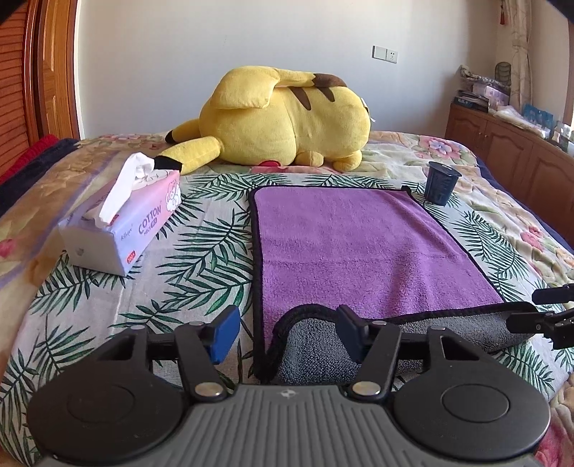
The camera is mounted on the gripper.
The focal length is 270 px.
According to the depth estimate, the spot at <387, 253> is 28.8 cm from the camera.
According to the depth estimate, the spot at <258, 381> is 16.3 cm from the camera.
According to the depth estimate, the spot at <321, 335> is 16.7 cm from the camera.
